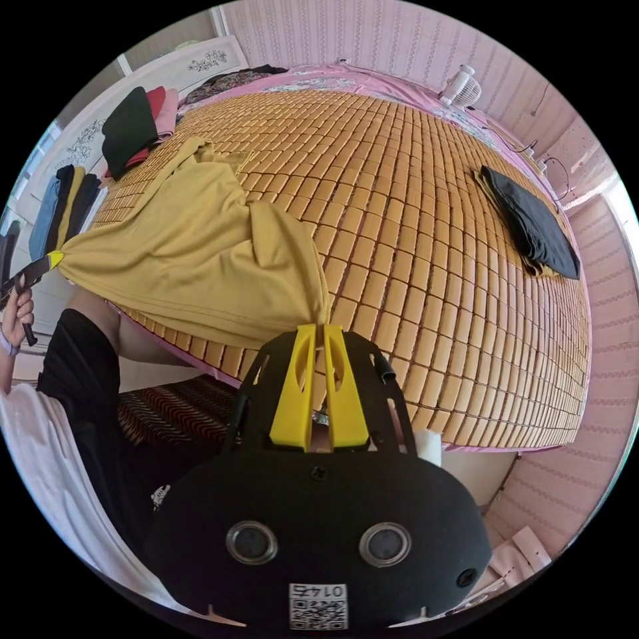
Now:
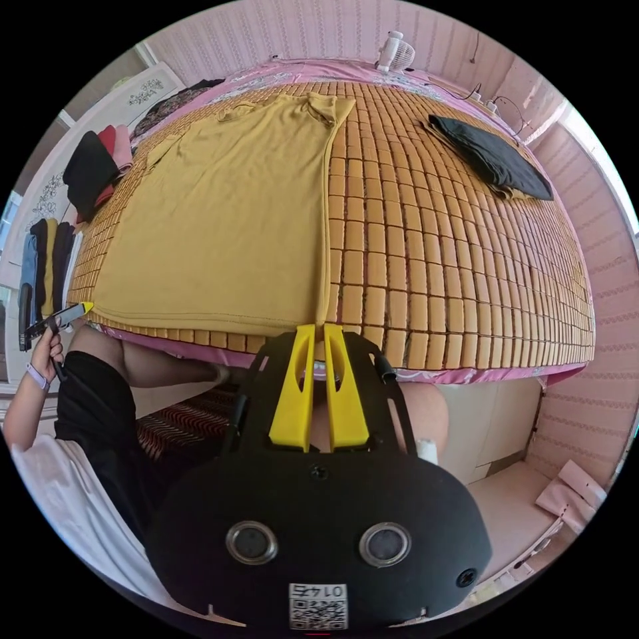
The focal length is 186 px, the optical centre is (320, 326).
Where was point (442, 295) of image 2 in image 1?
[443, 372]
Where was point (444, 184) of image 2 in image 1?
[480, 249]
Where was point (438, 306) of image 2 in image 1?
[436, 382]
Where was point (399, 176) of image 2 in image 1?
[436, 230]
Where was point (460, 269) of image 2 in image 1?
[469, 346]
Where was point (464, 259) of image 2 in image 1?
[476, 336]
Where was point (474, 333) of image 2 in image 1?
[463, 412]
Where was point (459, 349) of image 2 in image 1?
[444, 424]
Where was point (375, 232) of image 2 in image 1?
[396, 291]
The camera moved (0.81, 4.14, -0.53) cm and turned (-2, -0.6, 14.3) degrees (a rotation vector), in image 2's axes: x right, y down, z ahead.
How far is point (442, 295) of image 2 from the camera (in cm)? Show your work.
Match in image 1: (443, 372)
Lens distortion: too large to triangulate
Depth by eye ≈ 17.5 cm
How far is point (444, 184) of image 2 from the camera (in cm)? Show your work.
Match in image 1: (480, 249)
Lens distortion: too large to triangulate
Depth by eye ≈ 18.8 cm
